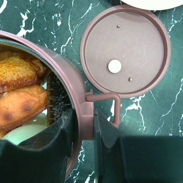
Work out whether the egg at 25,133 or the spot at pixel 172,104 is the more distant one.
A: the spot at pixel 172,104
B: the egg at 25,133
A
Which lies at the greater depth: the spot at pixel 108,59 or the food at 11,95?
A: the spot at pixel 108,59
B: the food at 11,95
A
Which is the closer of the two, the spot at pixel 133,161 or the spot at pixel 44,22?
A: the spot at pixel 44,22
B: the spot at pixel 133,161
B
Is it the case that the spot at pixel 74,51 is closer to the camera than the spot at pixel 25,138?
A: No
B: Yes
A
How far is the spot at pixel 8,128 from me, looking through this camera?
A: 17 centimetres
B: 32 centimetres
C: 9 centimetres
A
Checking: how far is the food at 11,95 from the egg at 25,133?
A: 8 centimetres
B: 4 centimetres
B
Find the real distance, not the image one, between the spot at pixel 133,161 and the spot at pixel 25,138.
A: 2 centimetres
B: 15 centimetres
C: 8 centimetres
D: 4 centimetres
B
